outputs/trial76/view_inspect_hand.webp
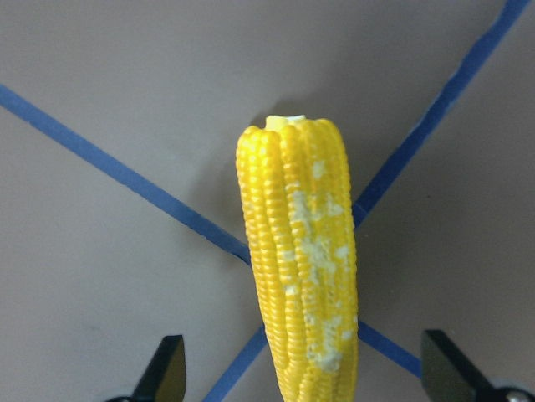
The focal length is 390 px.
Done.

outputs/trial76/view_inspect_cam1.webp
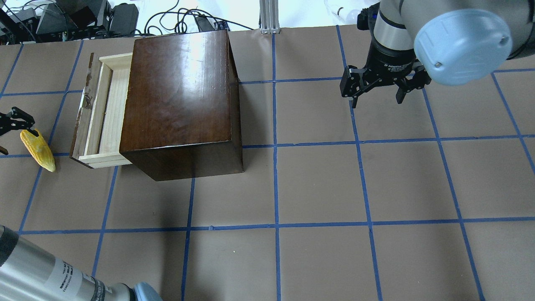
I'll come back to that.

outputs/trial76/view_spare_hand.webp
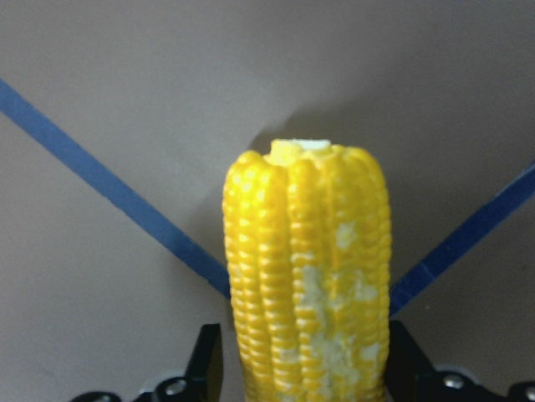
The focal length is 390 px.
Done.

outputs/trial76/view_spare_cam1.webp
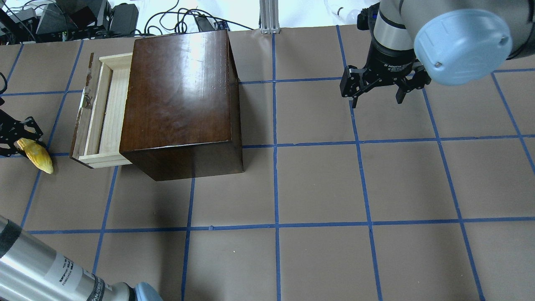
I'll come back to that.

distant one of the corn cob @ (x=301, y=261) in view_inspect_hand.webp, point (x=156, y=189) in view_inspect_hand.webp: point (x=156, y=189) in view_inspect_hand.webp
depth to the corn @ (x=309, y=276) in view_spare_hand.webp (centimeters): 11.7
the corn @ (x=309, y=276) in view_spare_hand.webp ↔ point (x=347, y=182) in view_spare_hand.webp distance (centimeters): 3.0
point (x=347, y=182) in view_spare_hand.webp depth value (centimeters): 11.3
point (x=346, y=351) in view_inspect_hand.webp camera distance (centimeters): 19.0
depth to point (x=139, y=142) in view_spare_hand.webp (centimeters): 17.0
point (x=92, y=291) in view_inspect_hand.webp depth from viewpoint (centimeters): 23.0
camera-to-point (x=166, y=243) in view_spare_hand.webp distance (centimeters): 18.0
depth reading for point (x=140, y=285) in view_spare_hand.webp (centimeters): 18.8
